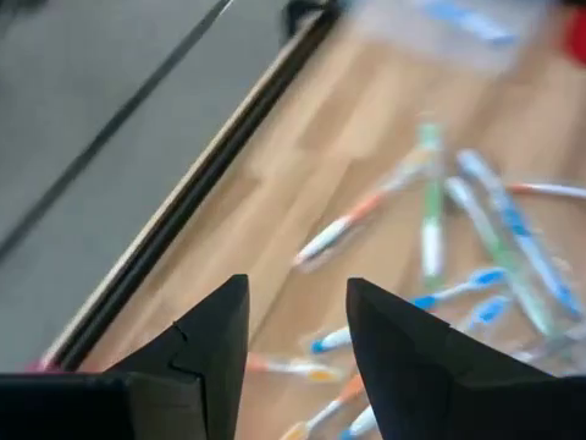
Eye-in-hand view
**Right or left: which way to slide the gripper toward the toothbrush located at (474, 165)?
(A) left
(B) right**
(B) right

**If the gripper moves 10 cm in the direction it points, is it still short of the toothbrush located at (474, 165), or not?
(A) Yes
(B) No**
(A) Yes

